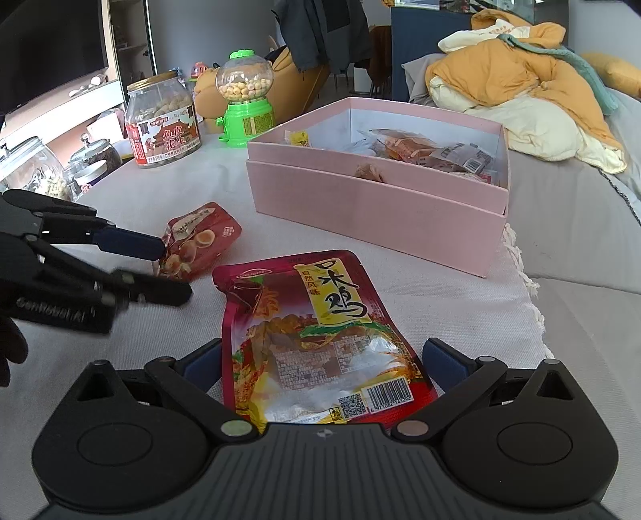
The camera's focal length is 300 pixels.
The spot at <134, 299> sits 0.128 meters from the camera.
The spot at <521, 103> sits 0.553 meters from the camera.
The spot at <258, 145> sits 0.213 meters from the camera.
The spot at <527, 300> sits 0.167 meters from the camera.
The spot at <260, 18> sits 3.072 meters from the camera.
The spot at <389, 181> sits 0.180 meters from the camera.
